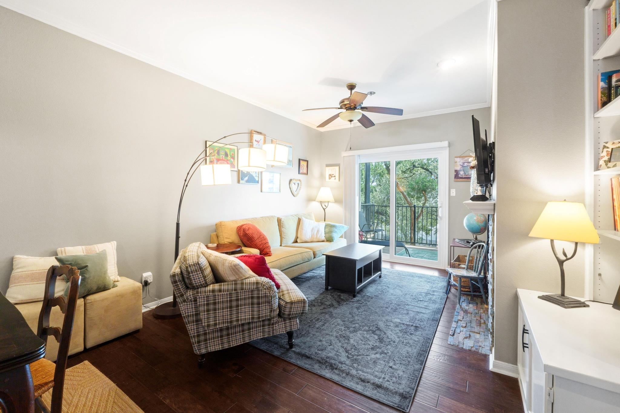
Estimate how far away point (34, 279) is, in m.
2.028
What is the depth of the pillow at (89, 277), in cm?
227.7
